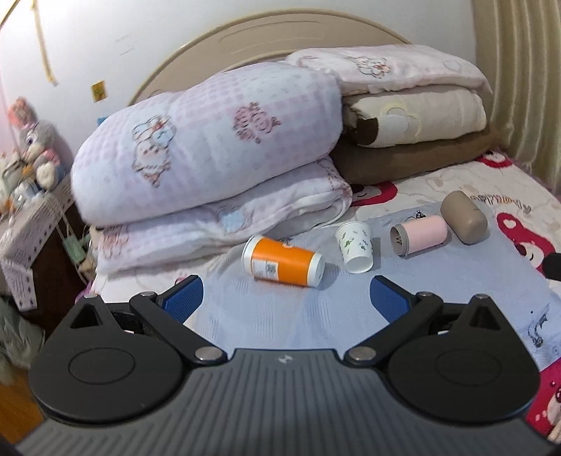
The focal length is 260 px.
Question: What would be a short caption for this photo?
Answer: Gripper facing four cups on a bed

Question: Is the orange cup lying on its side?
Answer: Yes, the orange cup is lying on its side.

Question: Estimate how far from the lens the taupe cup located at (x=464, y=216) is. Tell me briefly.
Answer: Roughly 43.5cm from the viewpoint.

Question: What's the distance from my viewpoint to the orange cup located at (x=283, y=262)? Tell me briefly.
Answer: About 44.0cm from the camera.

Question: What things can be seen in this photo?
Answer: There are four cups on a pale blue cloth, pillows and folded bedding on a bed, a curtain, some stuffed toys, and a black gripper in front.

